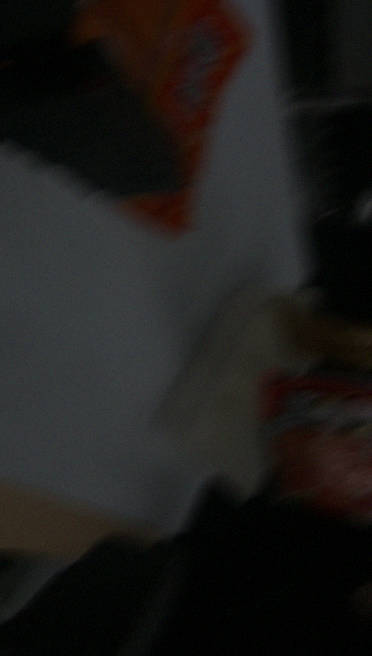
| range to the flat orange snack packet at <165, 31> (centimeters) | 25.0 |
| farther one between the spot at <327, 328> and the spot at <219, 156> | spot at <327, 328> |
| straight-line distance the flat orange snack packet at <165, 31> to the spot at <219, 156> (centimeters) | 12.7 |
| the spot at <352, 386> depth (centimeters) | 25.4 |
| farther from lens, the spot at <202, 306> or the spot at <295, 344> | spot at <295, 344> |
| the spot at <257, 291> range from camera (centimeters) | 43.0 |
